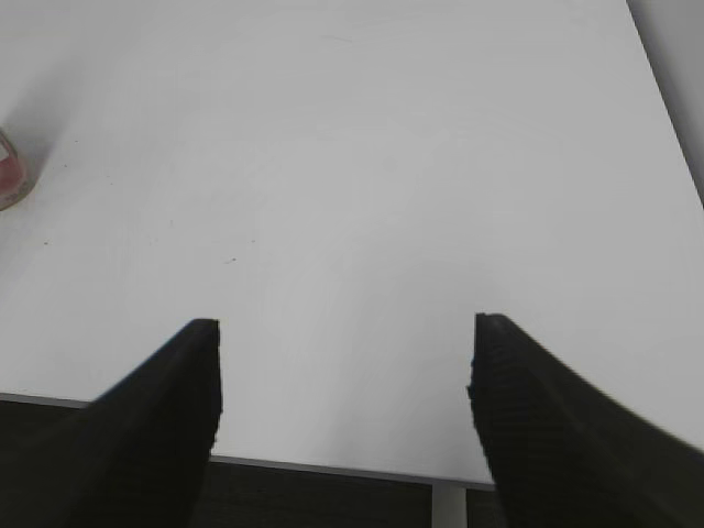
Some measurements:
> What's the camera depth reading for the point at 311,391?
Approximately 33.8 centimeters.
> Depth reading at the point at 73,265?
Approximately 38.7 centimeters.
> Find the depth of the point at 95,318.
Approximately 36.4 centimeters.
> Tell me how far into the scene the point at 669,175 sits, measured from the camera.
Approximately 44.6 centimeters.
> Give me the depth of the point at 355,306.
Approximately 37.3 centimeters.
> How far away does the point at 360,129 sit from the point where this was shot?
Approximately 47.1 centimeters.
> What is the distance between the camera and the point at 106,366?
Approximately 34.5 centimeters.
